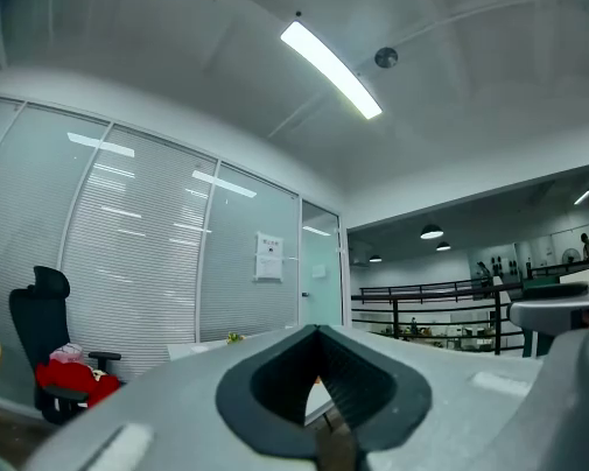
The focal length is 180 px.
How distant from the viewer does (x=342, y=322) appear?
2390mm

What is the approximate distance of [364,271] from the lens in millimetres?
4439

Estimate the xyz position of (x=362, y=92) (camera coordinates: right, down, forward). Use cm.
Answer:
(57.2, -129.6, 126.3)

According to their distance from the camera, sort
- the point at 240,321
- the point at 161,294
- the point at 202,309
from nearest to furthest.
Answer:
the point at 161,294
the point at 202,309
the point at 240,321

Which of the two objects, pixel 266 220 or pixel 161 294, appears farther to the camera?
pixel 266 220

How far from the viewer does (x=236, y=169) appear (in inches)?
69.43

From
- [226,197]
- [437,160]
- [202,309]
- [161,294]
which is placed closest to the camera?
[161,294]

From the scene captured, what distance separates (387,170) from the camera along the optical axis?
2.48m

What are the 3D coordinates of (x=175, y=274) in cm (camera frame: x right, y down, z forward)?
(-92.9, 29.6, 124.1)

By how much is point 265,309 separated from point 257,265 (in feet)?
1.47

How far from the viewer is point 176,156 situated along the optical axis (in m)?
1.39

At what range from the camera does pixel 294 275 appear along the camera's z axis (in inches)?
78.19

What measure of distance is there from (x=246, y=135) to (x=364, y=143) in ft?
6.53

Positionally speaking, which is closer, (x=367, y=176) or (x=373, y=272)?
(x=367, y=176)

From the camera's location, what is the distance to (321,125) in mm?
2420

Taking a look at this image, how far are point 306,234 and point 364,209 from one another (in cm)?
110.3

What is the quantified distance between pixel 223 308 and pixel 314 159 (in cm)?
239.4

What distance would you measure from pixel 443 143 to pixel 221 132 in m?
2.88

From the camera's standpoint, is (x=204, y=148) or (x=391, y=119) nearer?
(x=204, y=148)

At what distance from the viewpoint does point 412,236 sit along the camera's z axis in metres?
3.85

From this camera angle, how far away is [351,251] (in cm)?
455.5

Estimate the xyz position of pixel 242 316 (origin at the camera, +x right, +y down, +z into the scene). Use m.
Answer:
(-0.489, 0.734, 1.509)

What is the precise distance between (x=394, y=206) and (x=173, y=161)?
8.868ft
